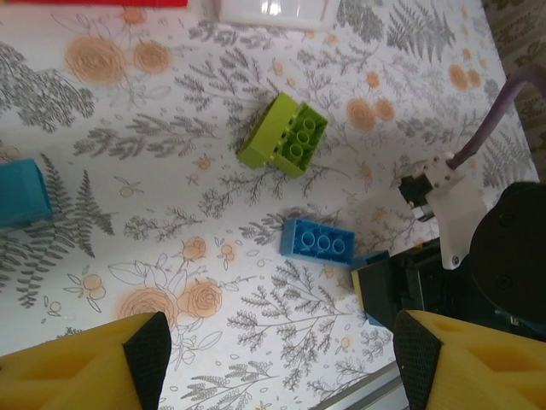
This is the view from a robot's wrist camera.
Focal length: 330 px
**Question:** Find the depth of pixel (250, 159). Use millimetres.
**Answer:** Its depth is about 280 mm.

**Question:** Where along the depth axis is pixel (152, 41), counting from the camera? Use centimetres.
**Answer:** About 27.5 cm from the camera.

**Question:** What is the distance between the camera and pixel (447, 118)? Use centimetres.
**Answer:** Roughly 44.4 cm.

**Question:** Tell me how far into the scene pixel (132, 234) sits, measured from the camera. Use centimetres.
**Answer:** That's 24.0 cm.

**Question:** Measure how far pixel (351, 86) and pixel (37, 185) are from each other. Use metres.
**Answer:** 0.313 m or so.

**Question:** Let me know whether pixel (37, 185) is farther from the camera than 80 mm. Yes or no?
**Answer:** yes

